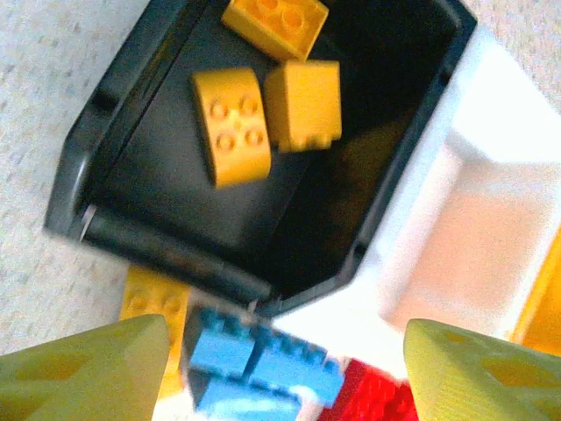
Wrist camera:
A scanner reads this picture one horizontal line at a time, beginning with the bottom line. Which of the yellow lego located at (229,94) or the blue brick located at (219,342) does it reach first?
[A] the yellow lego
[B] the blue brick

[B] the blue brick

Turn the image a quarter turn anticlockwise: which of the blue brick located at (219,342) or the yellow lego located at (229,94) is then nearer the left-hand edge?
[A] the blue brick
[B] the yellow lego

[B] the yellow lego

